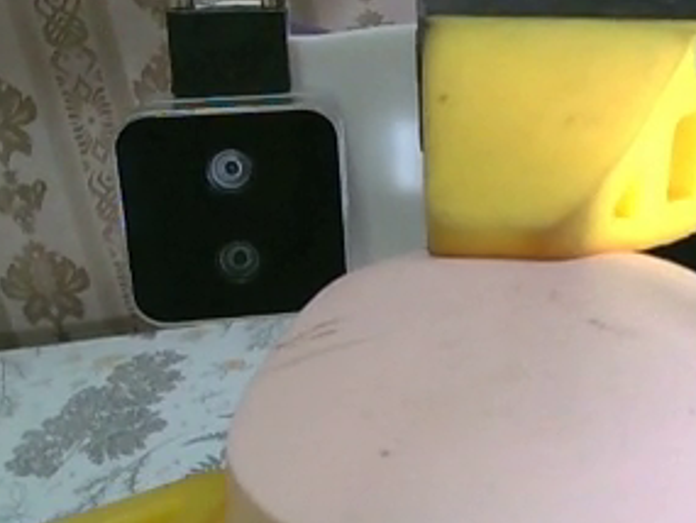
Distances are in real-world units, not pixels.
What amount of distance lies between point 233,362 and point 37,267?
21.0 cm

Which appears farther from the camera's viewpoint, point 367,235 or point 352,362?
point 367,235

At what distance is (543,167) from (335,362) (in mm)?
30

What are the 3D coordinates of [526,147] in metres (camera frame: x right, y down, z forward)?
(0.018, -0.012, 0.096)

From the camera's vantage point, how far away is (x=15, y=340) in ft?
2.633

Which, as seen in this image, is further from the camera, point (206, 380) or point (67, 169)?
point (67, 169)

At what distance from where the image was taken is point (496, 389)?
3.03 inches

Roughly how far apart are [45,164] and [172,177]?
58.2cm

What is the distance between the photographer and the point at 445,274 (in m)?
0.096

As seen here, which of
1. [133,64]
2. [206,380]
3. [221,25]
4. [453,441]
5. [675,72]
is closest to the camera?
[453,441]

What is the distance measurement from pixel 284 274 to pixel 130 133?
39mm

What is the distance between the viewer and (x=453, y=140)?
0.099 m

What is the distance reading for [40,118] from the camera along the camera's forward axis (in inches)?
28.27

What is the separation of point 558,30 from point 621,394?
44mm

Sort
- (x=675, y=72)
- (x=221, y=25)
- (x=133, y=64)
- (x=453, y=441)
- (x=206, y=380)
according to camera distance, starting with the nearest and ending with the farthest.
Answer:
(x=453, y=441), (x=675, y=72), (x=221, y=25), (x=206, y=380), (x=133, y=64)

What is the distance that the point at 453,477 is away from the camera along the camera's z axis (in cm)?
6.8

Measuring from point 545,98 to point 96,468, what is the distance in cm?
52.0

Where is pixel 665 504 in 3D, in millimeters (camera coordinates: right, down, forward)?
(21, 16, 63)

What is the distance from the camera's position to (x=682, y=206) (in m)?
0.104

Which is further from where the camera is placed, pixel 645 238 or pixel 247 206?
pixel 247 206

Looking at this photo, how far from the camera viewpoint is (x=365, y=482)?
6.9 centimetres

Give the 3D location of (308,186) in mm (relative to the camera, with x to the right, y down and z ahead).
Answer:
(-7, -14, 185)

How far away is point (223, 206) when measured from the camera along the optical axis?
0.186 m
